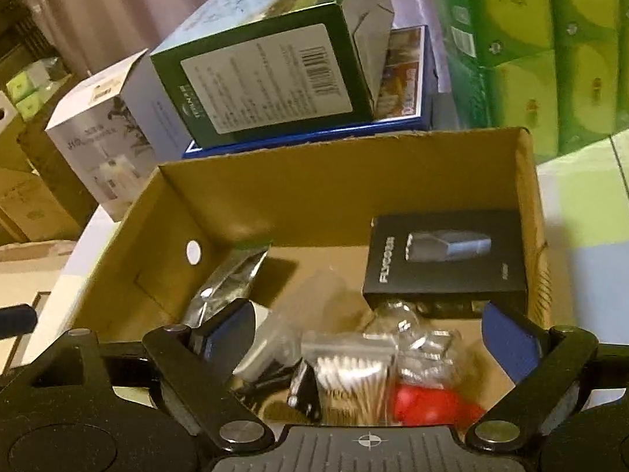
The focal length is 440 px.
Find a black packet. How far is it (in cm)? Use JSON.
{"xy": [446, 262], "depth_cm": 33.3}
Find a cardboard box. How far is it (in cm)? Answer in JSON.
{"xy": [284, 52], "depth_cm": 36.4}
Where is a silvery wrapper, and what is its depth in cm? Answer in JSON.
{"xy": [232, 278], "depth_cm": 38.0}
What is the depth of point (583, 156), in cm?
43.5
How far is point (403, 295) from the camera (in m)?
0.33
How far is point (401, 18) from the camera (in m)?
1.30
